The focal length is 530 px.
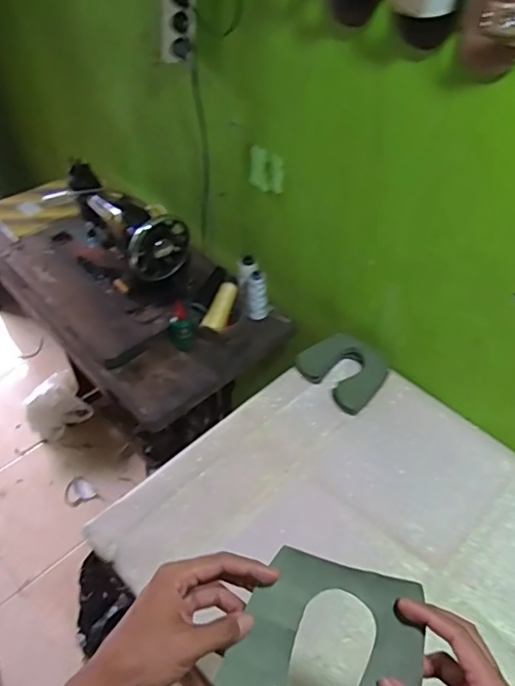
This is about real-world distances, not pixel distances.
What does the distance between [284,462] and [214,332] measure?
13.06 inches

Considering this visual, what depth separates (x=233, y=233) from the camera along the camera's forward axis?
1.234 meters

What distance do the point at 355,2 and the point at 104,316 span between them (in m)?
0.732

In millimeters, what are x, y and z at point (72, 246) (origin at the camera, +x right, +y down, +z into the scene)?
(-473, -246, 1348)

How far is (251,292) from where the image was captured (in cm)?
111.5

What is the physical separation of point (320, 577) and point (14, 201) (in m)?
1.456

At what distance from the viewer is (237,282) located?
115.5 centimetres

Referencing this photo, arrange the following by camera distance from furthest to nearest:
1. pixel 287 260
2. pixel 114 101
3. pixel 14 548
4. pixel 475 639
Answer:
pixel 14 548, pixel 114 101, pixel 287 260, pixel 475 639

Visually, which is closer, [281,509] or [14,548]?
[281,509]

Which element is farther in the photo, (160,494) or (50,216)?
(50,216)

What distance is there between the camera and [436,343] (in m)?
0.944

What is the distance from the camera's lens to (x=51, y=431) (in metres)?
1.829

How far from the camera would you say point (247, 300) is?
3.713ft

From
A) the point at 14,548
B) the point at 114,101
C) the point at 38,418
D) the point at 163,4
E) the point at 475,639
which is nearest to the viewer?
the point at 475,639

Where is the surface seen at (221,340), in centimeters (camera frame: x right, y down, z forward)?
(-7.7, -0.6, 111.3)

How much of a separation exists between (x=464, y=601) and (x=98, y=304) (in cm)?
86.7

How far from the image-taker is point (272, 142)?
3.242ft

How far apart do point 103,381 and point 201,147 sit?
0.526 meters

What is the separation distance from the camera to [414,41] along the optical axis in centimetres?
66.5

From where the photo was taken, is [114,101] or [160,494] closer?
[160,494]

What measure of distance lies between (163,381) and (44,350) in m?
1.279

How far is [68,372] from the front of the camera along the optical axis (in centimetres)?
190.2

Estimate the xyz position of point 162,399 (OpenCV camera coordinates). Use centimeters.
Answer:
(-18.1, 10.7, 101.3)
